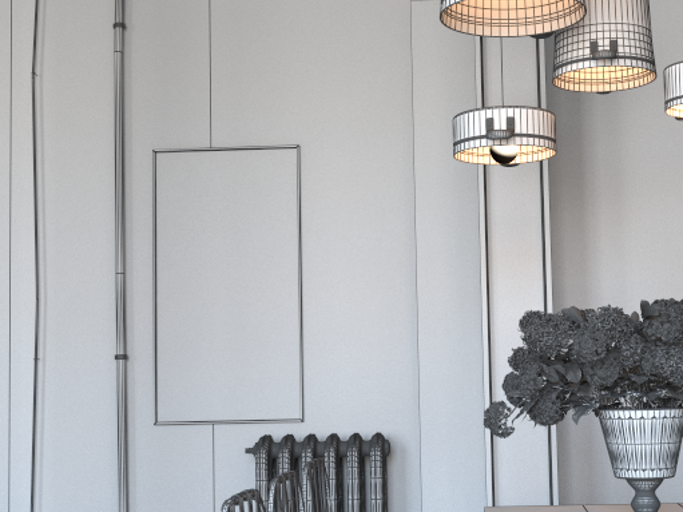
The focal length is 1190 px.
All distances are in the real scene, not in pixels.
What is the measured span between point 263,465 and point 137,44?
85.7 inches

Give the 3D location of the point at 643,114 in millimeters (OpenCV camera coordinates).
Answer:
(1404, -660, 5439)

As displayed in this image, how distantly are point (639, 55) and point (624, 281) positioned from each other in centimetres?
205

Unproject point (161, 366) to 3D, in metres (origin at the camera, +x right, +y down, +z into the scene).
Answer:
(-0.86, 0.53, 5.77)

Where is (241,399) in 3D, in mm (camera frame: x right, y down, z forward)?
(-476, 685, 5709)

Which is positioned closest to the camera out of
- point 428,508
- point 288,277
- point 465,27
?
point 465,27

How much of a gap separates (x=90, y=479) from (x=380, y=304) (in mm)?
1623

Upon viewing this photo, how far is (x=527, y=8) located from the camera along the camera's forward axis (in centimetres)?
353

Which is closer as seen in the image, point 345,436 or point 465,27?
point 465,27

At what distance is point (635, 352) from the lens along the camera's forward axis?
9.53 ft

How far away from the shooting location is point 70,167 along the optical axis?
234 inches

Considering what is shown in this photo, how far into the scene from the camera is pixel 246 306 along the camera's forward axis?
5754mm

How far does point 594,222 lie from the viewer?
17.8 feet

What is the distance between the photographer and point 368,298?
569 centimetres

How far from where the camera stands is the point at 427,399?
5.43 metres

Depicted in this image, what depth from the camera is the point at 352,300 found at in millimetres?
5699

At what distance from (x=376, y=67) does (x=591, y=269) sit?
144 centimetres

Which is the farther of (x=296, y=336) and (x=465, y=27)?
(x=296, y=336)

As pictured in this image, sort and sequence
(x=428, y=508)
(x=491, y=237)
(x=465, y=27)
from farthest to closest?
(x=428, y=508), (x=491, y=237), (x=465, y=27)

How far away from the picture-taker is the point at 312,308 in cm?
572

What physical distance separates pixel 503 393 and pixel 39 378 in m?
2.32

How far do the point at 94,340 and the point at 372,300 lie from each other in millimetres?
1363

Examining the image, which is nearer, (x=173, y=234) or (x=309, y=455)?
(x=309, y=455)
